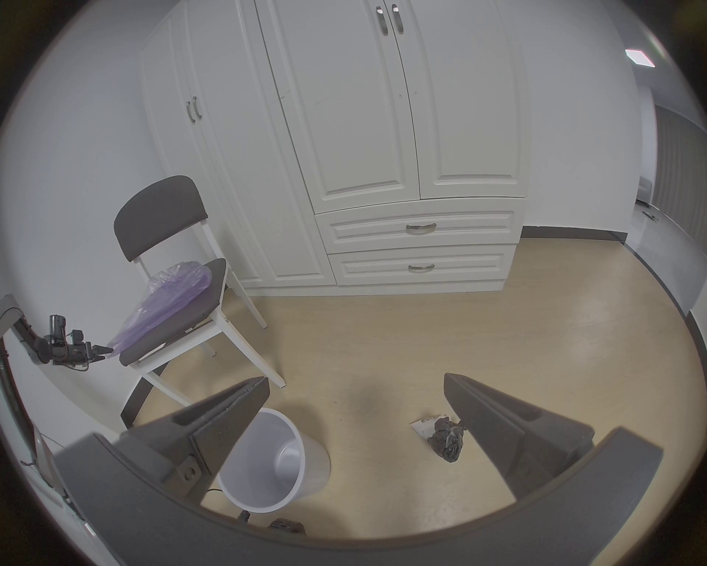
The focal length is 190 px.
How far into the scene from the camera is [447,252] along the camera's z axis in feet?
2.314

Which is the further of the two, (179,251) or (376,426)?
(179,251)

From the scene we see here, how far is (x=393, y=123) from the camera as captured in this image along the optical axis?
18.38 inches

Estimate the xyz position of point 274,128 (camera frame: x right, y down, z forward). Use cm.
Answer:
(-27.3, -53.9, 51.8)

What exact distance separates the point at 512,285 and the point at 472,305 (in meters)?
0.277

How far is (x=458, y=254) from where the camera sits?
698mm

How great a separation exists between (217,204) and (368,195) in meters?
0.718

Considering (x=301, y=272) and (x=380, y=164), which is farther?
(x=301, y=272)

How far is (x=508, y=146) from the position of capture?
1.357 ft

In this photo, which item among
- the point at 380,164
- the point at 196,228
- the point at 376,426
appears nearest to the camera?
the point at 376,426

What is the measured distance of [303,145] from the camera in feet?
1.807

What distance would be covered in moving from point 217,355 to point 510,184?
57.58 inches

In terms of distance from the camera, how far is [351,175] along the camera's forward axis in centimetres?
59.7

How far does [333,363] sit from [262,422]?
0.352 m

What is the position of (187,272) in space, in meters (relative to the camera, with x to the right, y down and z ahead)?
(-0.469, -0.032, 0.431)

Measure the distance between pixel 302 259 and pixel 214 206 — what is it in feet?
1.713

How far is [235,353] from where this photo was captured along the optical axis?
0.817 meters

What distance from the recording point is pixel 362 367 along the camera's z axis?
0.658 metres

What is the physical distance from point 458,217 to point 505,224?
193 mm

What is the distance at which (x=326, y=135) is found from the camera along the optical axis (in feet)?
1.712

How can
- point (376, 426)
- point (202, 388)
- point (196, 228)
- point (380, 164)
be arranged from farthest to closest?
1. point (196, 228)
2. point (202, 388)
3. point (380, 164)
4. point (376, 426)

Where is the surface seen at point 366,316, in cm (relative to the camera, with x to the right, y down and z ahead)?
(6.1, 14.7, 85.3)

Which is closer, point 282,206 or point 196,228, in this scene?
point 282,206
